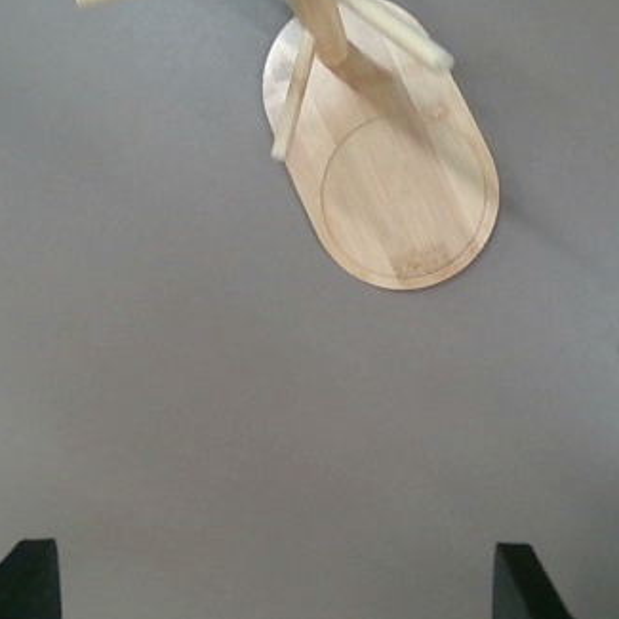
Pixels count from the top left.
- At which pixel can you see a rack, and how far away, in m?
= <364, 126>, 0.535m
